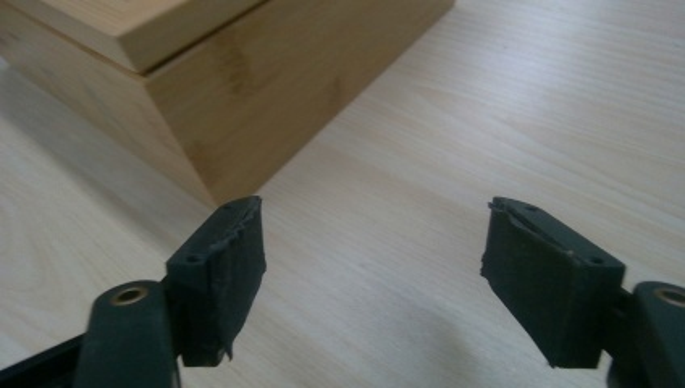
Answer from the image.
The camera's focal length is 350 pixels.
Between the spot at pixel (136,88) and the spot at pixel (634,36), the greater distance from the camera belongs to the spot at pixel (634,36).
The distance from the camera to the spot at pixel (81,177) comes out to 18 centimeters.
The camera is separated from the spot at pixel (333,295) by 14 centimeters.
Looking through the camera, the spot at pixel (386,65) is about 21 centimeters away.
